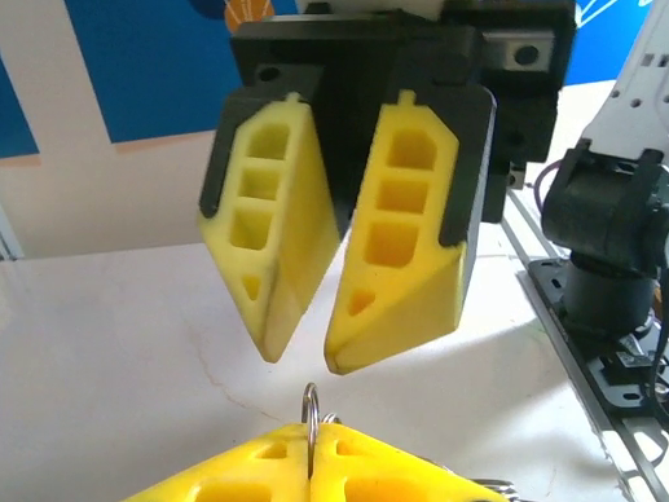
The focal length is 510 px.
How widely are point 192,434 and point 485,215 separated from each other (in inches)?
12.17

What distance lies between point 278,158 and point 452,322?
61 mm

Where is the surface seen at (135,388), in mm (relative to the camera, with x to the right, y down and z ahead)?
(-177, 122, 438)

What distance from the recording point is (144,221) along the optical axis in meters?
0.761

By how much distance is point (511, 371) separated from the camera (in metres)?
0.406

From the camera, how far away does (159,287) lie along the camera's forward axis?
1.928ft

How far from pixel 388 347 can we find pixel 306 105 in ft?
0.211

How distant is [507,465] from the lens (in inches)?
13.12

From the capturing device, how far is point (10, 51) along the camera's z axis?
2.128 feet

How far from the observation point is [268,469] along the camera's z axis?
7.3 cm

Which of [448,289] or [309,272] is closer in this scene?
[448,289]

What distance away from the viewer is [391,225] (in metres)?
0.116

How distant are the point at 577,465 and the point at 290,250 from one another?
0.961ft

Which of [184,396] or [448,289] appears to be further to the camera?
[184,396]

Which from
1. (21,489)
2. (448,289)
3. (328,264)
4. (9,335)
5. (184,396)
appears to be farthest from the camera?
(9,335)

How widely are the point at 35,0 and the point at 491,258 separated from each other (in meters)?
0.637

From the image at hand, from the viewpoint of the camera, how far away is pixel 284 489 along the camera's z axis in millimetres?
68

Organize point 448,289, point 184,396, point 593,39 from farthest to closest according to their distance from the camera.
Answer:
point 593,39
point 184,396
point 448,289

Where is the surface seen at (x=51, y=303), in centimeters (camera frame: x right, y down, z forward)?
(-33.9, 6.3, 58.5)

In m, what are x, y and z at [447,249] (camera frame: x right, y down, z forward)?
(0.024, 0.000, 0.111)

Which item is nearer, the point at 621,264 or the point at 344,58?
the point at 344,58

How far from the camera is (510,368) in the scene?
16.18 inches

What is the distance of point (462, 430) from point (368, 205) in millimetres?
292
